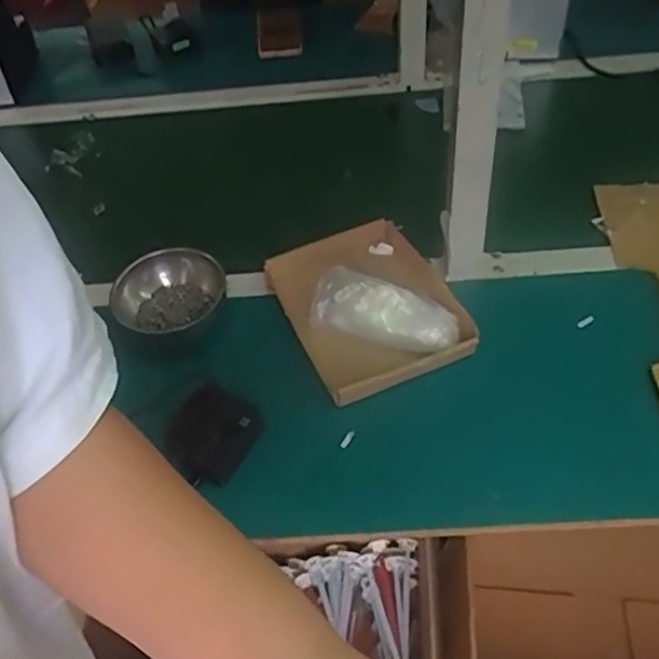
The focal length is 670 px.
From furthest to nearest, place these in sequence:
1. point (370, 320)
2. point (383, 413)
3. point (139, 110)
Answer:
point (139, 110), point (383, 413), point (370, 320)

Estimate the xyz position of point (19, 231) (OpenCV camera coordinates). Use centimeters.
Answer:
(-14.8, -4.7, 31.7)

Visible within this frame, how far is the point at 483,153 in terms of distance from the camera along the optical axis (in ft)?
2.244

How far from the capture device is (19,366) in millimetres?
321

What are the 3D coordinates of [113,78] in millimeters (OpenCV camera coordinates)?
(-421, -491, 1288)

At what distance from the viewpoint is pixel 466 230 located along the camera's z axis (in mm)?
780

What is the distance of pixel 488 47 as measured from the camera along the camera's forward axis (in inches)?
23.41

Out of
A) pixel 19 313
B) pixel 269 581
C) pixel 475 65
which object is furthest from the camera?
pixel 475 65

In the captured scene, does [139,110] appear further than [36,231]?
Yes

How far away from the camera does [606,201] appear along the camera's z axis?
91.1 cm

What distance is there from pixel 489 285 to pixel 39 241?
0.592 meters

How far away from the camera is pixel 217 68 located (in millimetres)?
1291

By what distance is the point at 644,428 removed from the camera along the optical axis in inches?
27.41

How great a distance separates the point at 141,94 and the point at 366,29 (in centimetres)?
47.0

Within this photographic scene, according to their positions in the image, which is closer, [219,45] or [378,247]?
[378,247]

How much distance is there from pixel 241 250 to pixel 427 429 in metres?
0.599

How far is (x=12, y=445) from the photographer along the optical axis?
0.319 m

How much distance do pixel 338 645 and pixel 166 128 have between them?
1.180m

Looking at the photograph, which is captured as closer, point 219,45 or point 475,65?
point 475,65

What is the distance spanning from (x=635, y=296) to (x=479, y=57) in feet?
1.076

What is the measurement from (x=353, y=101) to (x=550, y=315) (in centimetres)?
64.7

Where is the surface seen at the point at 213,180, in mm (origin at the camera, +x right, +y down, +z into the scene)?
(-227, -291, 1299)

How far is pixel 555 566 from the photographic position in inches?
51.85
